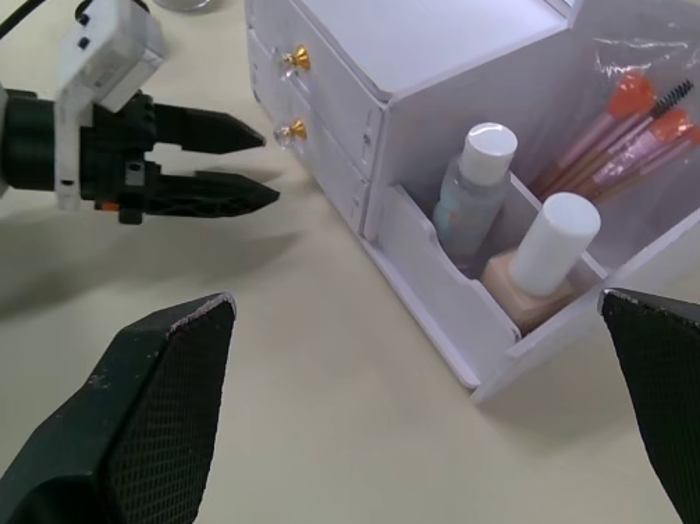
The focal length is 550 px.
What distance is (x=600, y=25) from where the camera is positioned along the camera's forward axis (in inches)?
10.99

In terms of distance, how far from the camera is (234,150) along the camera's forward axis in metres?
0.346

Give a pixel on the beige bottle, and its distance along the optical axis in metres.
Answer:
[537, 271], 0.235 metres

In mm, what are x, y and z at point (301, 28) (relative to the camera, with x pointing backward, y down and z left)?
(-283, -121, 25)

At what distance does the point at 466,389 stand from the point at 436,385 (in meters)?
0.017

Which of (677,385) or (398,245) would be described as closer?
(677,385)

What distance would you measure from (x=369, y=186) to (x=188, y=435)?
0.224m

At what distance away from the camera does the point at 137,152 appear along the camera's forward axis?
27.6 cm

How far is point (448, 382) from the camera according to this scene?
0.987ft

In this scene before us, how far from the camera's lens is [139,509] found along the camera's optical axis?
6.4cm

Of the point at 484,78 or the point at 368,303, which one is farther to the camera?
the point at 368,303

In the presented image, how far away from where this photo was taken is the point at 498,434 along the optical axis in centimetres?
28.7

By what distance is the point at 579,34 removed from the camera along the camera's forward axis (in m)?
0.275

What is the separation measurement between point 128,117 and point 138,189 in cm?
3.5

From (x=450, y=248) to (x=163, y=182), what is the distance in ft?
0.503

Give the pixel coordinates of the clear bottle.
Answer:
[471,186]

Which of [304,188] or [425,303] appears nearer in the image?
[425,303]

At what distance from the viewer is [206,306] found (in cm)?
9.3

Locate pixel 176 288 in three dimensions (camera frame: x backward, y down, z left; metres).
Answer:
(-0.312, 0.015, 0.098)
